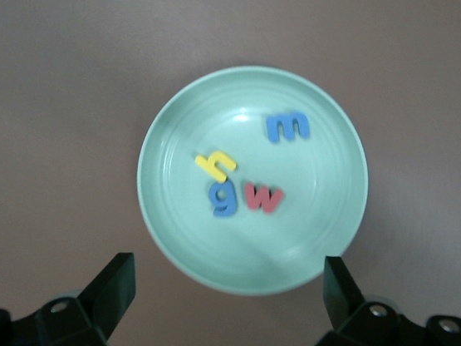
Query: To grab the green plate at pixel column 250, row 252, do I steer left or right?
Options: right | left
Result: right
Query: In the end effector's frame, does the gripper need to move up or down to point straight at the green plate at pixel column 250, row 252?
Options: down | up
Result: down
